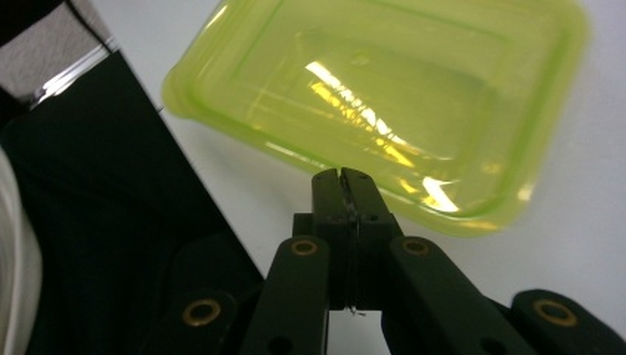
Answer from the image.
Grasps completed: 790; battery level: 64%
Point (114, 336) or point (448, 49): which one is nearer the camera?
Point (448, 49).
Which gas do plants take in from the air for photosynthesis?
Carbon dioxide
How far is point (114, 336) from point (298, 90)? Roughly is fine. Don't use digits.
Twenty-two centimetres.
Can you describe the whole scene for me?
A dark gripper with brass-colored rings at its joints points toward a shiny, see-through yellow-green plastic item on a white surface. To the left there is a large dark area, with part of a white rounded object at the edge and a patch of grey in the upper corner.
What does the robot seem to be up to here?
The gripper seems to be reaching toward an item on the table, perhaps to pick it up.
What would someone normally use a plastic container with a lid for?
It is normally used for storing food or other small items.
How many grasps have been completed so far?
790 grasps have been completed so far.
